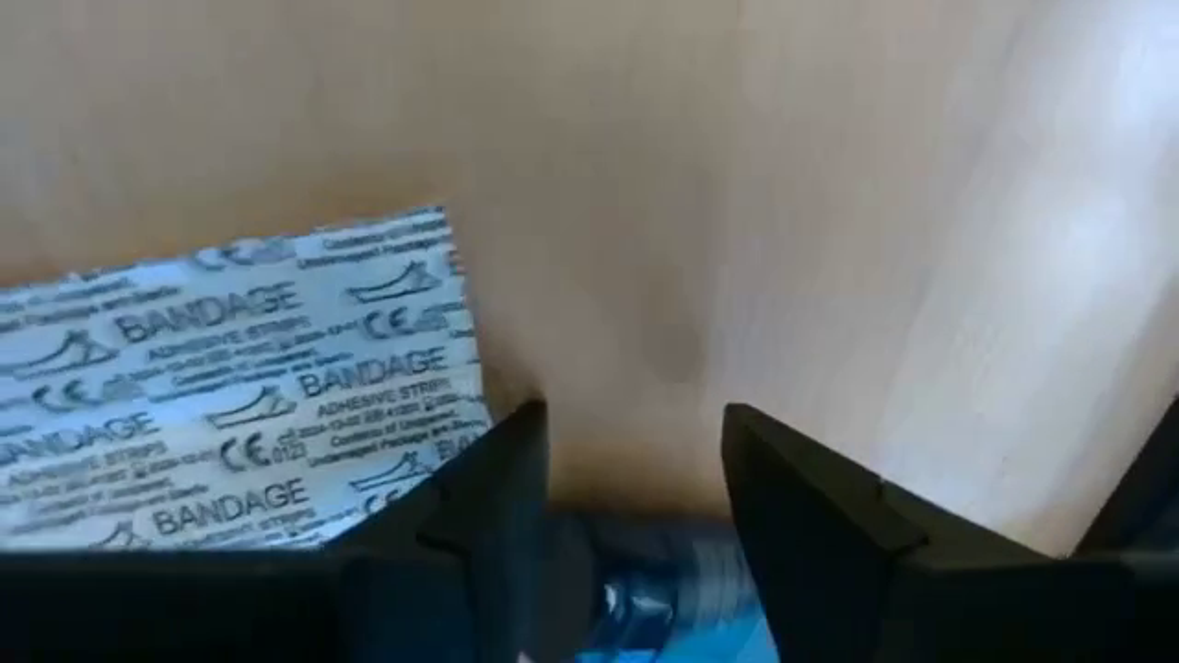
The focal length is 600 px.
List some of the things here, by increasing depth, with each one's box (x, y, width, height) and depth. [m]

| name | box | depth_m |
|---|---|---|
| white bandage packet | [0, 208, 490, 341] | 0.090 |
| black object | [1078, 401, 101, 151] | 0.183 |

